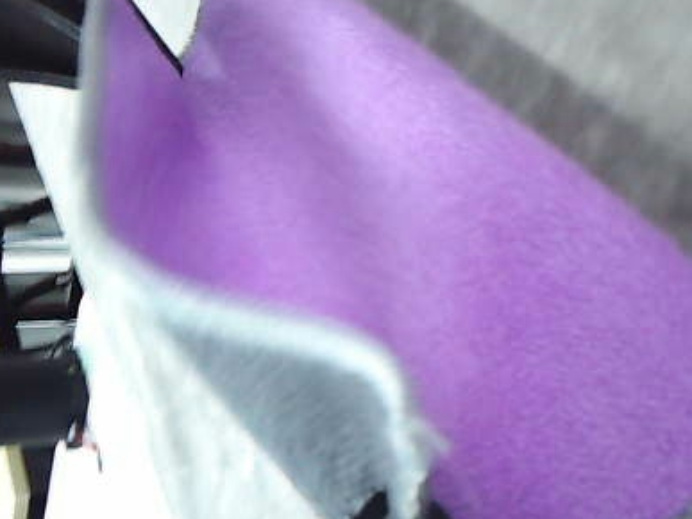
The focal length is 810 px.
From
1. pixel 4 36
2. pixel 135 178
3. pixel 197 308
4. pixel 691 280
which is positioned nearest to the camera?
pixel 691 280

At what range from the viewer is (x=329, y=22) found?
231 millimetres

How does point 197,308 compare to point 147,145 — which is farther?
point 147,145

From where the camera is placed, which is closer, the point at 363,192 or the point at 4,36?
the point at 363,192

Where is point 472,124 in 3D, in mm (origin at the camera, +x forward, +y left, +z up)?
(188, -29, 31)

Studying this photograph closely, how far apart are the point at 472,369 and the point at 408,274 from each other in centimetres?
3.1

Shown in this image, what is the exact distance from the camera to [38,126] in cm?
68.2

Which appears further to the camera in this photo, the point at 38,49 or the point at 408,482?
the point at 38,49

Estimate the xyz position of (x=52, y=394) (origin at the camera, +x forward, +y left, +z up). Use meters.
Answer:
(0.552, 0.196, -0.091)

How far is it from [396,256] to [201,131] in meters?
0.084

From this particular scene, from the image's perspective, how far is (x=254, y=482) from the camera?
1.048 feet

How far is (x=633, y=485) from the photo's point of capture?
0.403ft

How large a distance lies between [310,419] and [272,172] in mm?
82

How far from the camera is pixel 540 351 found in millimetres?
146

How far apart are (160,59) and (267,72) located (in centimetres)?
3.1

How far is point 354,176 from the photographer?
19.9cm

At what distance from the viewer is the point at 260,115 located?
9.02 inches

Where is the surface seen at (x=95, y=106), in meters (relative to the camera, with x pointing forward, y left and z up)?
(0.212, 0.063, 0.038)

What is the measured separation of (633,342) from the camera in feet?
0.453

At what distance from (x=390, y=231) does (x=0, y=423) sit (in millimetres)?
446

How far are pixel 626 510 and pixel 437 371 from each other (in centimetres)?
4.6

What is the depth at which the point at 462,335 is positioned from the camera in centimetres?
15.8

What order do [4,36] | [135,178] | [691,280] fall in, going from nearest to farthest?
[691,280] → [135,178] → [4,36]
